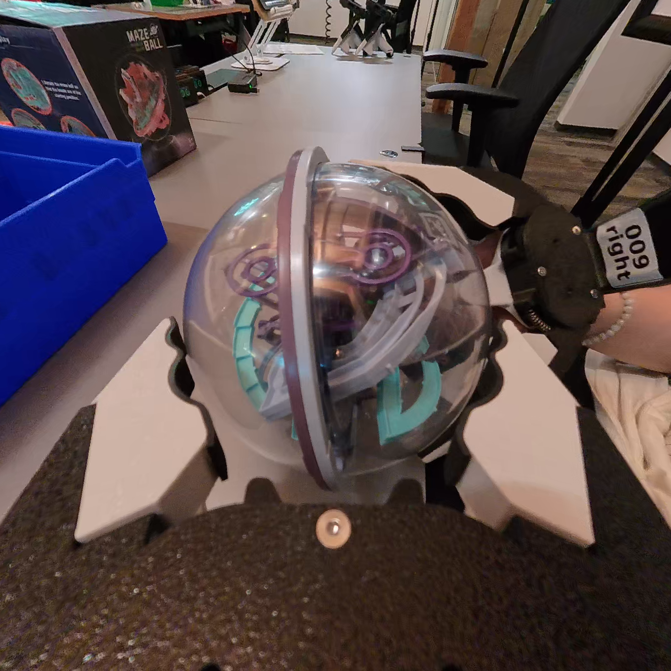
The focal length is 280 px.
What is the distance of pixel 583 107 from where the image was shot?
292.3 centimetres

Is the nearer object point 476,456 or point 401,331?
point 476,456

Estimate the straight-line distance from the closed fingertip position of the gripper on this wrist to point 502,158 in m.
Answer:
1.188

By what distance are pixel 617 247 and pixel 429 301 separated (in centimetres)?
14.9

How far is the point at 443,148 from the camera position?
1.128 metres

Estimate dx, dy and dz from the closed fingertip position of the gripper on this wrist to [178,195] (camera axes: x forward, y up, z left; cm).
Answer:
(26.6, 19.4, 23.4)

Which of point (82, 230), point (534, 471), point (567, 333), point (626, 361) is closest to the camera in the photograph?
point (534, 471)

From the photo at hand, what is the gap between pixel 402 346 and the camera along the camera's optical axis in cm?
9.7

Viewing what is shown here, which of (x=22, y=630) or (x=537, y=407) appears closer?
(x=22, y=630)

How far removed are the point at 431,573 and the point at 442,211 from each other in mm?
124

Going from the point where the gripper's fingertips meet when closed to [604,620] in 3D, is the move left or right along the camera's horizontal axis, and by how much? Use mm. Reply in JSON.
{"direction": "right", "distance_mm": 41}

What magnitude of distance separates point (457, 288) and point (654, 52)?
175.19 inches

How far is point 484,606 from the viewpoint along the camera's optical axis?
41 millimetres

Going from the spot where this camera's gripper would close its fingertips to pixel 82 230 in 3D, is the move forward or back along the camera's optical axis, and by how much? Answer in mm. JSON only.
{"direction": "forward", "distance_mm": 83}

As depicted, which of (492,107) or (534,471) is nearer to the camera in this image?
(534,471)

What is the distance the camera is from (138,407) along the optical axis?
0.078 meters

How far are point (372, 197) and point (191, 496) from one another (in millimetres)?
112

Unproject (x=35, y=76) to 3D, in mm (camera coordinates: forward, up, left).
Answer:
(342, 314, 364)

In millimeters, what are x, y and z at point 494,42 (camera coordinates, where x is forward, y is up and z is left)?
(3815, 3975, -2157)

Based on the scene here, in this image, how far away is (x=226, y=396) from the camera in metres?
0.105

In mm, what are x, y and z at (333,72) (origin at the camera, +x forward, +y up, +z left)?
(1010, 943, 8)

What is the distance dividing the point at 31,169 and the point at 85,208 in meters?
0.168

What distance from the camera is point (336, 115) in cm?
69.2

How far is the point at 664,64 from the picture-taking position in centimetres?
252.0

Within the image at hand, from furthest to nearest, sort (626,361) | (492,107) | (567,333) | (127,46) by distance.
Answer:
(492,107), (127,46), (626,361), (567,333)

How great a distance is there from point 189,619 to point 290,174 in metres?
0.116

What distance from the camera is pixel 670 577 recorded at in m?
0.048
